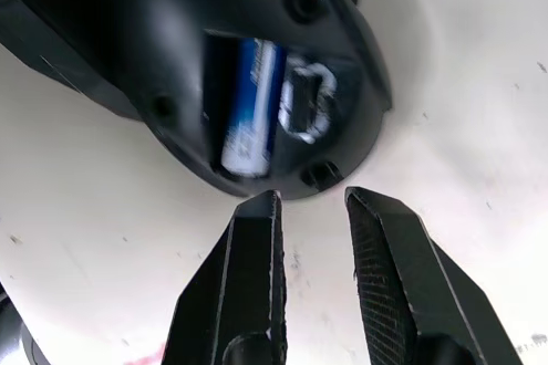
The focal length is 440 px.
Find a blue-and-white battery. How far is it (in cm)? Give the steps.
Pixel: (262, 58)
Edge pixels: (233, 105), (277, 112)
Span in pixels = √((277 - 233)² + (112 - 105)²) = 45 px
True span ≈ 1.1 cm
Distance = focal length · true span / span in pixels = 440 · 1.1 / 45 = 10.8 cm
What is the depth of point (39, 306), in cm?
16.4
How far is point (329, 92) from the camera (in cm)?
10.6
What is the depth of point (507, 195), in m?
0.129
